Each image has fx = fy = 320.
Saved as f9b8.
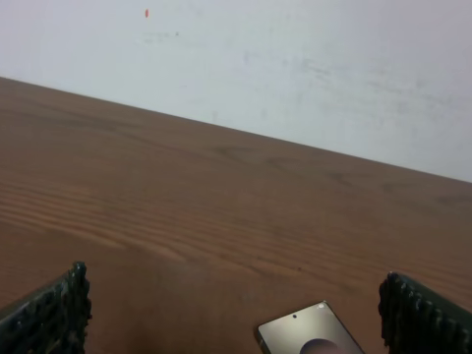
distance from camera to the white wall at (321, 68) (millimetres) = 553
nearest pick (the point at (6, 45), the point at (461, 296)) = point at (461, 296)
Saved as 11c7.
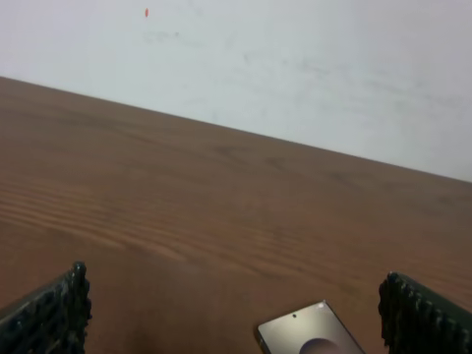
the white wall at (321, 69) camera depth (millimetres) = 553
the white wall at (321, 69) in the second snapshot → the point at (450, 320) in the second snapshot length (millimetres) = 545
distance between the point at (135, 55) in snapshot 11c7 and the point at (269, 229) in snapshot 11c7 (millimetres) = 394
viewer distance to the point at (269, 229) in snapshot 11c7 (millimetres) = 384
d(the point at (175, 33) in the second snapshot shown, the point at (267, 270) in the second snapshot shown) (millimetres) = 422
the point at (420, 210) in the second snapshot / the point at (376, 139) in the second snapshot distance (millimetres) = 172
